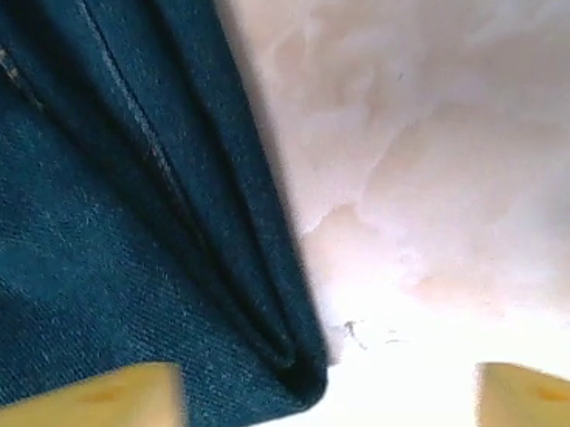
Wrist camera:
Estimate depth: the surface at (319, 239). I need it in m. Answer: 0.142 meters.
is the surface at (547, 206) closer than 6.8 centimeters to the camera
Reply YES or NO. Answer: NO.
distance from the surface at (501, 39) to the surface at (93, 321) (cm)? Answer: 11.4 centimeters.
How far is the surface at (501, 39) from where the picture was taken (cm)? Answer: 11.3 centimeters.
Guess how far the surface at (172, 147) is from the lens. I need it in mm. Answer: 146 millimeters.
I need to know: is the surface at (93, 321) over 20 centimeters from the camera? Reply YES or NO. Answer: NO.
